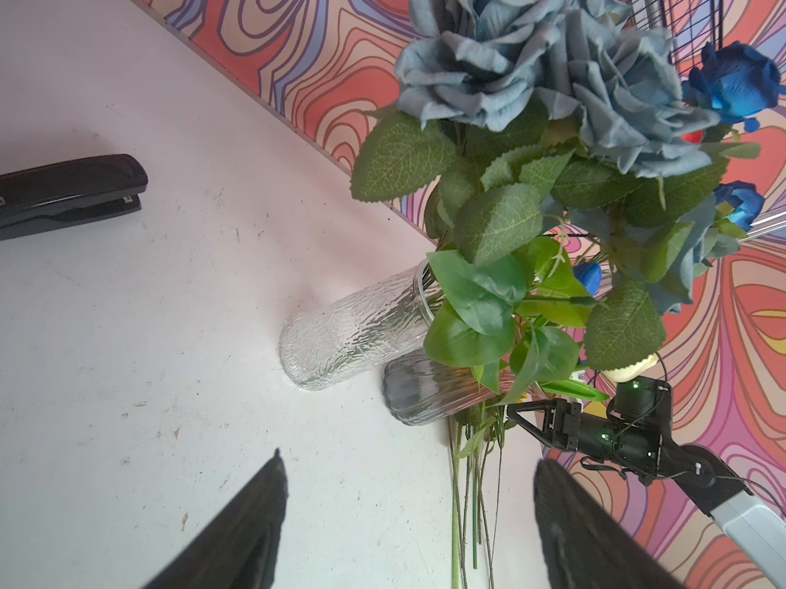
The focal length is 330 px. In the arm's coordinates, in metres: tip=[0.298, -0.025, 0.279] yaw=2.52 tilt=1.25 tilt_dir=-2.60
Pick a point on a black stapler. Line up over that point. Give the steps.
Black stapler: at (70, 193)
Going straight down, the gripper lands at: (128, 504)
Error right in the image ≈ -0.116 m
Error up in the image ≈ 0.176 m
Image right, in the arm's axes = (cos(yaw), sin(yaw)) = (cos(2.52), sin(2.52)) = (-0.813, 0.582)
Image up, in the arm's axes = (-sin(yaw), cos(yaw)) = (-0.582, -0.813)
Move = error right × image right + error up × image up = -0.116 × (-0.813, 0.582) + 0.176 × (-0.582, -0.813) = (-0.008, -0.211) m
New position = tip + move = (0.298, -0.025) + (-0.008, -0.211) = (0.290, -0.236) m
Distance to move = √((-0.008)² + (-0.211)²) = 0.211 m
Lined up before the move (within 0.02 m)? 0.211 ≥ 0.02, so no
